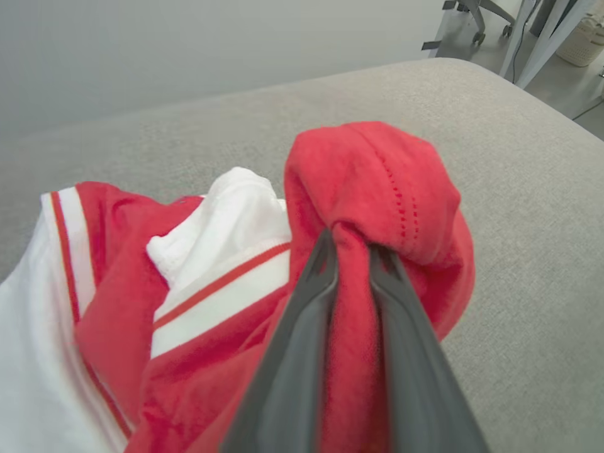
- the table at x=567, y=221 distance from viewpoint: 0.29 meters
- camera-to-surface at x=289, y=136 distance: 0.31 meters
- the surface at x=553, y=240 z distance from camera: 0.27 meters
